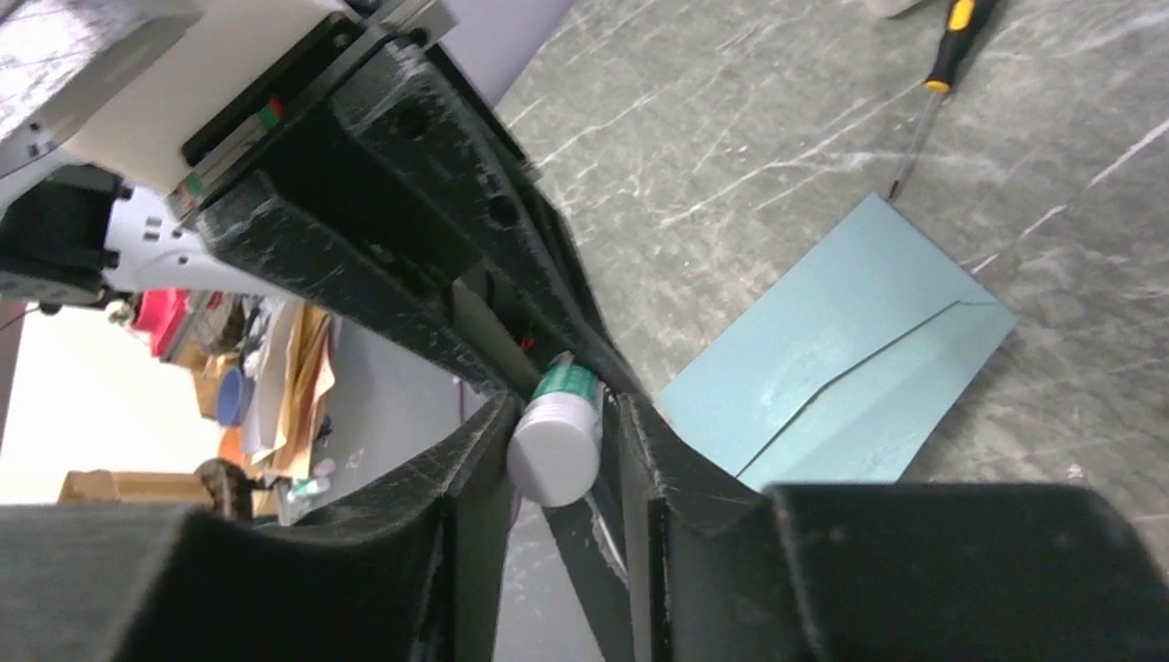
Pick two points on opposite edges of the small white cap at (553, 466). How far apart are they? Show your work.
Physical span ≈ 2.0 cm
Opposite edges: (553, 415), (553, 506)
Span in pixels = 506 - 415 = 91 px
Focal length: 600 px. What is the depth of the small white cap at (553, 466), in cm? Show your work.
Distance from the camera = focal length * physical span / span in pixels = 600 * 2.0 / 91 = 13.2 cm
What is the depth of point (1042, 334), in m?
0.335
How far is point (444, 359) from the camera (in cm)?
17.1
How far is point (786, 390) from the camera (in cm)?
42.0
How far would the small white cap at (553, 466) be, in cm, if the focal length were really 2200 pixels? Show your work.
Distance from the camera = focal length * physical span / span in pixels = 2200 * 2.0 / 91 = 48.4 cm
